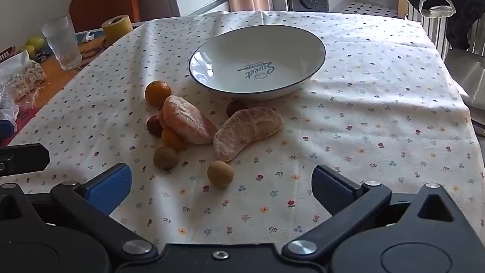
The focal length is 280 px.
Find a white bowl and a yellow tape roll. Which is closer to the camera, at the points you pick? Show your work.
White bowl: at (265, 60), depth ≈ 45.4 cm
Yellow tape roll: at (116, 26), depth ≈ 68.7 cm
Comparison: 45.4 < 68.7
Answer: white bowl
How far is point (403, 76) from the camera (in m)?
0.354
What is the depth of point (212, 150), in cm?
32.3
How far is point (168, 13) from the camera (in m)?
1.234
